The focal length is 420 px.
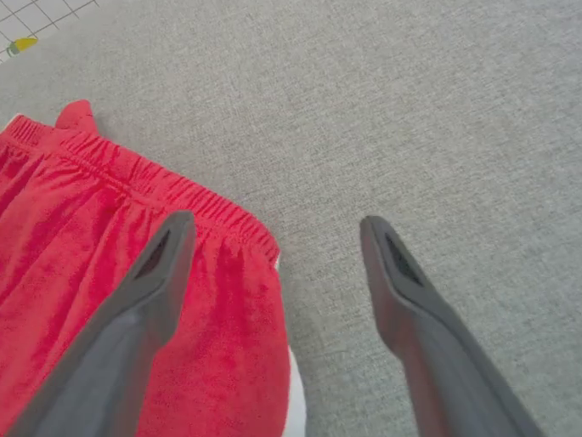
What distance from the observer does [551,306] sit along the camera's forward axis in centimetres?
13.3

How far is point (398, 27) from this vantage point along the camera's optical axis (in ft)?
0.674

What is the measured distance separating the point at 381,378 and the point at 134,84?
0.691 ft

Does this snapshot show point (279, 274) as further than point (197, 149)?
No

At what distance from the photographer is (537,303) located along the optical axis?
135 mm

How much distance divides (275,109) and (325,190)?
0.178 ft

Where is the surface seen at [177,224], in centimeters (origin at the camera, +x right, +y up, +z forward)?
(-2.7, -0.1, 10.0)

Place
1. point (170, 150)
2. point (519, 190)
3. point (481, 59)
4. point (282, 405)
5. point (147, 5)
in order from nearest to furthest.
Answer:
point (282, 405) < point (519, 190) < point (481, 59) < point (170, 150) < point (147, 5)

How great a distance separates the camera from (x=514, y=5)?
19.3cm

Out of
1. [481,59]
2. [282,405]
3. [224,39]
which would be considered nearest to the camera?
[282,405]

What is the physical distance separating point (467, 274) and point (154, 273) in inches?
4.11

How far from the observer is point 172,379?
13.7 centimetres

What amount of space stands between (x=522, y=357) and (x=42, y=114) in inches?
11.50

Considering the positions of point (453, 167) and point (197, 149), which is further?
point (197, 149)

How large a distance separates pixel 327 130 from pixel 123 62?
163 millimetres

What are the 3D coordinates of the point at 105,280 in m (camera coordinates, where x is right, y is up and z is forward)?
(-0.075, -0.025, 0.168)

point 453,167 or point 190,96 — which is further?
point 190,96

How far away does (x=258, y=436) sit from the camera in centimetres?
12.6

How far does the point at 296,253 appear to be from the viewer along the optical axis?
0.164 metres

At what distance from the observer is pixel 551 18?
0.184 meters

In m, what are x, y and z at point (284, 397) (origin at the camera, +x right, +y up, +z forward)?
(-0.002, -0.053, 0.129)

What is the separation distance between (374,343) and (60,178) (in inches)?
6.08

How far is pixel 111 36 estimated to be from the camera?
0.295 metres
